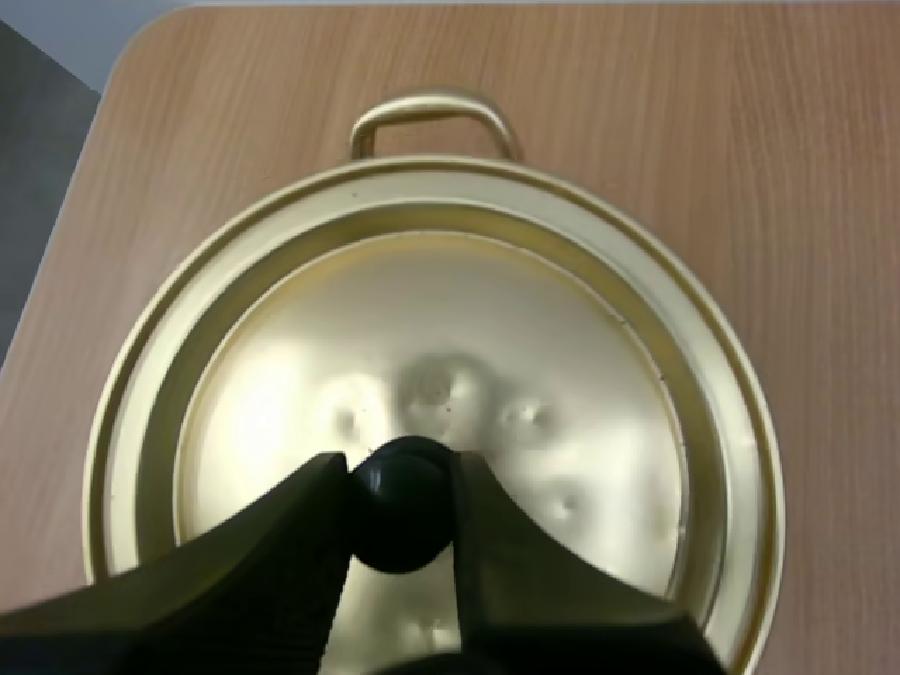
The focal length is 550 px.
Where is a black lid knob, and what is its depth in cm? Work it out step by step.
Pixel: (401, 504)
Opposite edges: (402, 438), (402, 573)
Apparent size = 573 − 438 = 135 px
Actual size ≈ 2.9 cm
Depth = focal length × actual size / apparent size = 550 × 2.9 / 135 = 11.8 cm
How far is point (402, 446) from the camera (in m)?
0.125
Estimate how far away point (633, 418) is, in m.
0.150
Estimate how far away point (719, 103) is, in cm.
23.3
